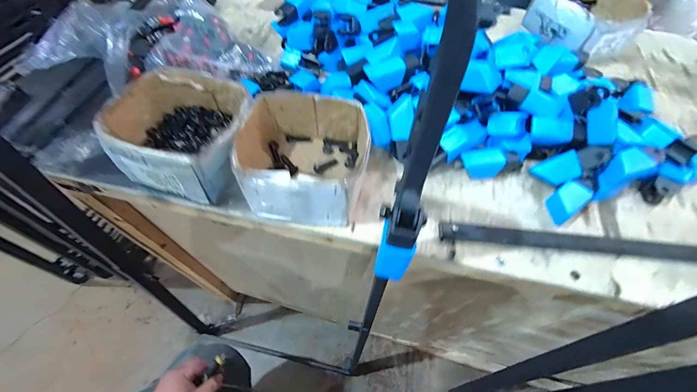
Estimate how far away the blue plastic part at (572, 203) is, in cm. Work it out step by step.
Edges: (553, 224), (592, 189)
Real size ≈ 6.5 cm
Apparent size = √((592 − 553)² + (224 − 189)²) = 52 px
Focal length ≈ 310 px
Distance = focal length × real size / apparent size = 310 × 6.5 / 52 = 38.8 cm
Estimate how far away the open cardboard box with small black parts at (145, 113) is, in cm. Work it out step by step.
Edges: (93, 122), (230, 164)
Real size ≈ 18.4 cm
Apparent size = √((230 − 93)² + (164 − 122)²) = 143 px
Distance = focal length × real size / apparent size = 310 × 18.4 / 143 = 39.9 cm
